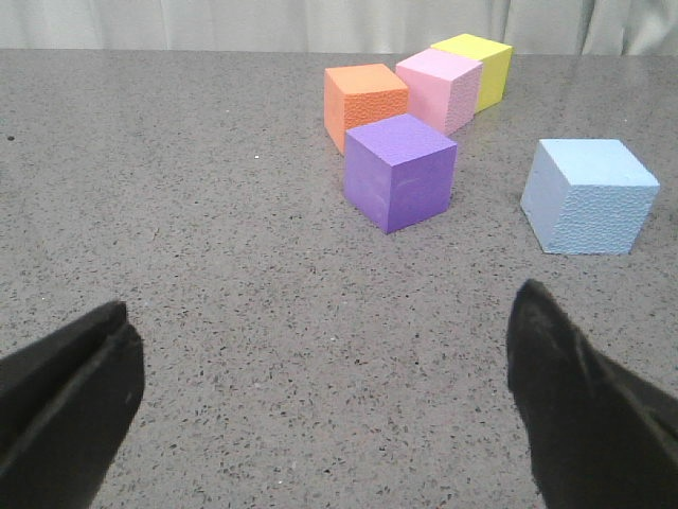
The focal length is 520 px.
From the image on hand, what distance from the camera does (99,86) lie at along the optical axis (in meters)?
0.596

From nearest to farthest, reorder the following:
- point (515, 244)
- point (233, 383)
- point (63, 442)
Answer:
point (63, 442) < point (233, 383) < point (515, 244)

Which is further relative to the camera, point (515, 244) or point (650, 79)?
point (650, 79)

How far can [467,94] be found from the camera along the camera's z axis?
505 mm

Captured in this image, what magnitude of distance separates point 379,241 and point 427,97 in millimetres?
183

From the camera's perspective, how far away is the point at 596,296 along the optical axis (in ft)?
1.109

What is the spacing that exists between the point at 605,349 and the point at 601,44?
54.1 centimetres

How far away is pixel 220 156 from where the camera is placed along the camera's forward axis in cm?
47.3

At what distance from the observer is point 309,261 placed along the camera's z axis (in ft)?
1.181

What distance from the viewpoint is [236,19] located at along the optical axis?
26.30 inches

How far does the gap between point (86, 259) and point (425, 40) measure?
515 mm

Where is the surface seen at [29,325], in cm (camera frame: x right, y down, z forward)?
(-18.5, 5.6, 31.1)

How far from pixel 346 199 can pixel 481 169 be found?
0.131 m

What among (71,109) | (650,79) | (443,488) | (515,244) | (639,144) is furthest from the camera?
(650,79)

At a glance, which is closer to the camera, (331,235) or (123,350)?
(123,350)

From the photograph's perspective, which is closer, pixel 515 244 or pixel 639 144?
pixel 515 244

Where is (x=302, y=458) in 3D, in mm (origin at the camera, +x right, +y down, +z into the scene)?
(-18, 108, 248)

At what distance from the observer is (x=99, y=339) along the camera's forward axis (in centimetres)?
8.3

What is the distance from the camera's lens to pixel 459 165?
0.466 m

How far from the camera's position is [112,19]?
0.670 m

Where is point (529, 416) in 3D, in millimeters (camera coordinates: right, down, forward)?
(34, 33, 94)

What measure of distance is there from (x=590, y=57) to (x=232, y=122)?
19.11 inches

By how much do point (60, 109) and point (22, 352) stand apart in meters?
0.551
